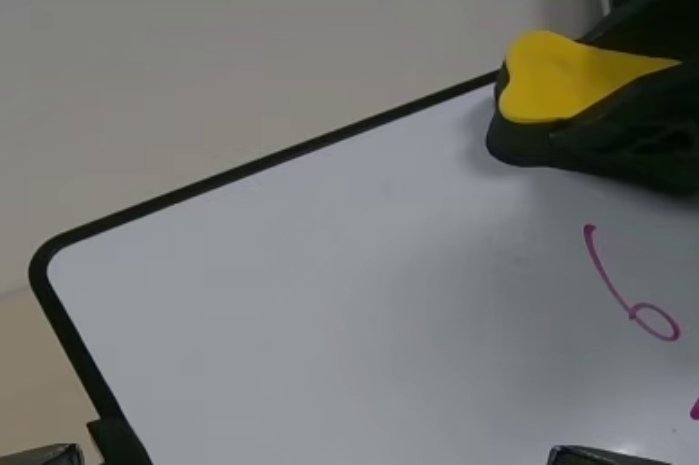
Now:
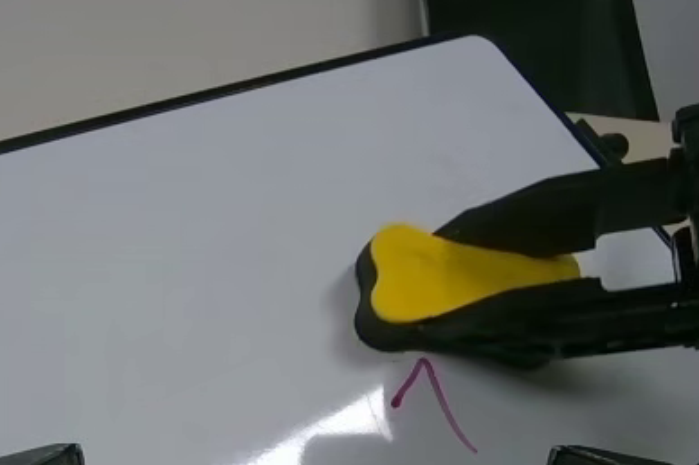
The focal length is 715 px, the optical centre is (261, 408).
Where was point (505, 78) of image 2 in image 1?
hidden
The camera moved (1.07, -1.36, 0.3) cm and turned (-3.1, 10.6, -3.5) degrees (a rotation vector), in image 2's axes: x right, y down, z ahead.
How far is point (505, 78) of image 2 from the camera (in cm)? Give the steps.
Same point in image 1: hidden, so can't triangulate
Estimated depth ≈ 29.9 cm
